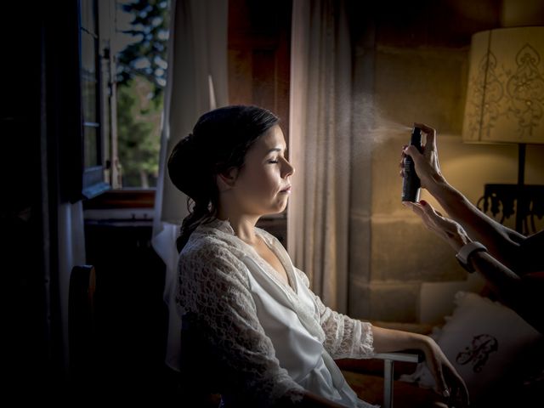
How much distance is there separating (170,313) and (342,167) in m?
1.08

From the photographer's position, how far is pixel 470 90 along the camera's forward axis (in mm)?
2275

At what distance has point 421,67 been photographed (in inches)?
97.0

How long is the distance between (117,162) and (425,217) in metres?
2.43

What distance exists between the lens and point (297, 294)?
1424mm

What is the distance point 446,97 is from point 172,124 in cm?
129

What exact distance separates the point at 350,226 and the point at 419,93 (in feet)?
2.33

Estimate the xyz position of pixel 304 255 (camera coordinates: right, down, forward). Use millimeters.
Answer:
(157, 246, 2559)

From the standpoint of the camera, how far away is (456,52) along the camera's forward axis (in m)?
2.51

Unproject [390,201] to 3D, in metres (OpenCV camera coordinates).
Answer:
(0.56, -0.01, 2.51)

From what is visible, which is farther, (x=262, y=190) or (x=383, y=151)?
(x=383, y=151)

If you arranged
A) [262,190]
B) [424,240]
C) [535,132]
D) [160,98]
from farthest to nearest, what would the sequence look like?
1. [160,98]
2. [424,240]
3. [535,132]
4. [262,190]

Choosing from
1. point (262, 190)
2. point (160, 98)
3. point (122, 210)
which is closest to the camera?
point (262, 190)

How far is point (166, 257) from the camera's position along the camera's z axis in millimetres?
2559

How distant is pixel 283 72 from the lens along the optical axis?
2.75m

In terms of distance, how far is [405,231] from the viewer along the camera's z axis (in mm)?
2559

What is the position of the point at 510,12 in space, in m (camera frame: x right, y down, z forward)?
(1.12, -0.90, 2.51)

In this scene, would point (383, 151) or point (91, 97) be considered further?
point (91, 97)

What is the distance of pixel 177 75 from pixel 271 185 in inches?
51.2

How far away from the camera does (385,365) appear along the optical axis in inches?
57.1

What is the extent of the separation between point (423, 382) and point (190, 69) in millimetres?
1674

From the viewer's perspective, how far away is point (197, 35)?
2.41 meters

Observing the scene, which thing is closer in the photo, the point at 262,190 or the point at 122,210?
the point at 262,190
